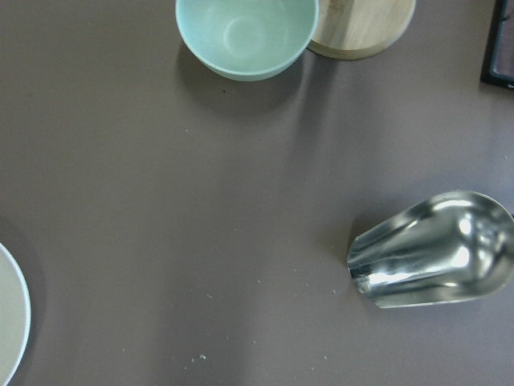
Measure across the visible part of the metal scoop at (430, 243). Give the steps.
Physical span ~ 9.7 cm
Endpoints: (426, 200), (437, 304)
Span in the image = sqrt((437 - 426)**2 + (304 - 200)**2) = 105 px
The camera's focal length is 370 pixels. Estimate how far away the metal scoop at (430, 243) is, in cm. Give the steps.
Depth = focal length * physical span / span in the image = 370 * 9.7 / 105 = 34.2 cm
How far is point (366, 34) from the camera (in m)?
0.392
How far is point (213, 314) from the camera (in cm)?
36.6
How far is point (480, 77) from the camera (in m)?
0.390
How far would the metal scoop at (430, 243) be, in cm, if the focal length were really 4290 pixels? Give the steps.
Depth = focal length * physical span / span in the image = 4290 * 9.7 / 105 = 396.3 cm
